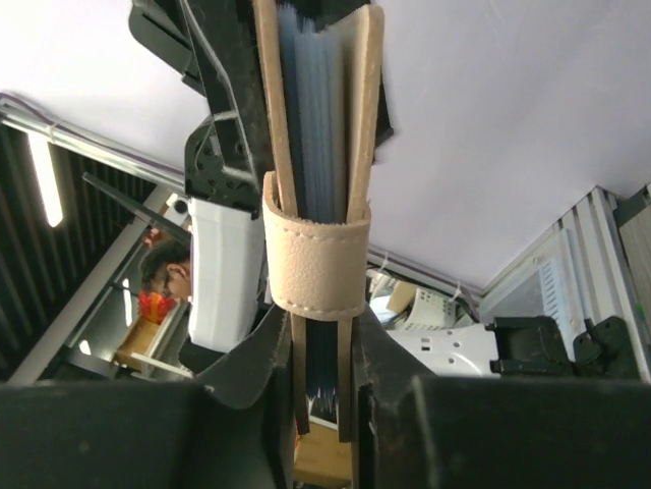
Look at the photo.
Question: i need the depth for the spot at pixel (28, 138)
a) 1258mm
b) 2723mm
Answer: b) 2723mm

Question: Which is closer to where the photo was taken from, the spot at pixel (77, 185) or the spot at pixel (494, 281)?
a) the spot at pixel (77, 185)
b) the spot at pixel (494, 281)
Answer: b) the spot at pixel (494, 281)

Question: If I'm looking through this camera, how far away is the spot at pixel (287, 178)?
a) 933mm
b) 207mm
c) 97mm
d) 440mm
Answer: c) 97mm

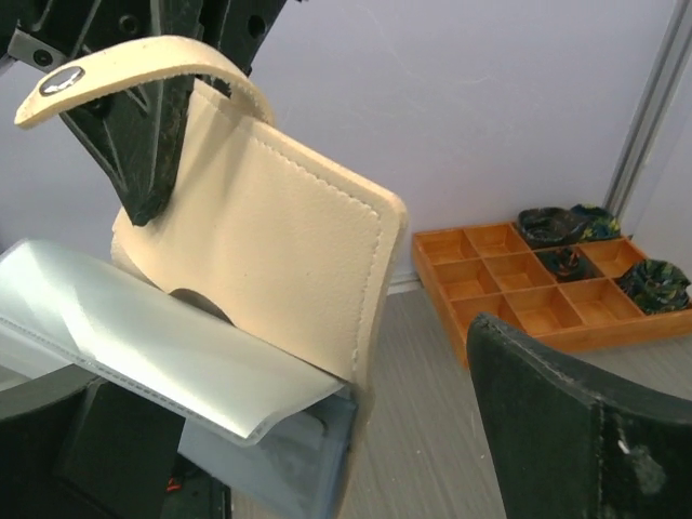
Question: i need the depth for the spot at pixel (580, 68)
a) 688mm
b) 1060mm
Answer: a) 688mm

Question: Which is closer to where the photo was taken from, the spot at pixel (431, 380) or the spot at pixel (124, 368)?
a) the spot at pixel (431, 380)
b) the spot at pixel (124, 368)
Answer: b) the spot at pixel (124, 368)

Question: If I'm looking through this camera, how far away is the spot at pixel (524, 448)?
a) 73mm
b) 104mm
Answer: b) 104mm

